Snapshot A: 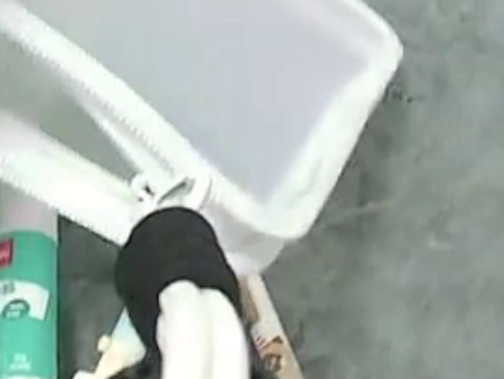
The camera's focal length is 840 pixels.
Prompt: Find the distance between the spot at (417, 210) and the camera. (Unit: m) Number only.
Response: 0.35

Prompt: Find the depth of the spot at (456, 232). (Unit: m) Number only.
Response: 0.36

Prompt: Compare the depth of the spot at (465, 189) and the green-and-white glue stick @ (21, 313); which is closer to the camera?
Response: green-and-white glue stick @ (21, 313)

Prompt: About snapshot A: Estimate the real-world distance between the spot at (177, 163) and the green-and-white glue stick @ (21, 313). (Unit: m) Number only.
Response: 0.09

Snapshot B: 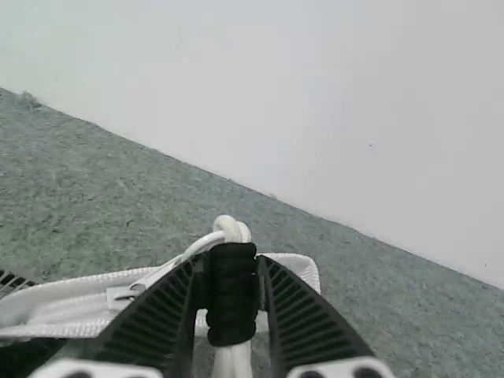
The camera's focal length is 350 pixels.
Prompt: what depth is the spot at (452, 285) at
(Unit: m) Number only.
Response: 0.51

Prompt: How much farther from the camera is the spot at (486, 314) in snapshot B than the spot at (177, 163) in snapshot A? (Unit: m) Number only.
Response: 0.28

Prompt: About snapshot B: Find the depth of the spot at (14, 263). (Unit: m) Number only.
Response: 0.33

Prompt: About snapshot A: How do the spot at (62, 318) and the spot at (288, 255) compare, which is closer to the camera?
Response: spot at (62, 318)

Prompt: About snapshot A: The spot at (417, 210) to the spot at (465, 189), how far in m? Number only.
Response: 0.03

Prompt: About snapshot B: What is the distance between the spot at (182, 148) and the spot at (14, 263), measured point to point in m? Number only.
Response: 0.30

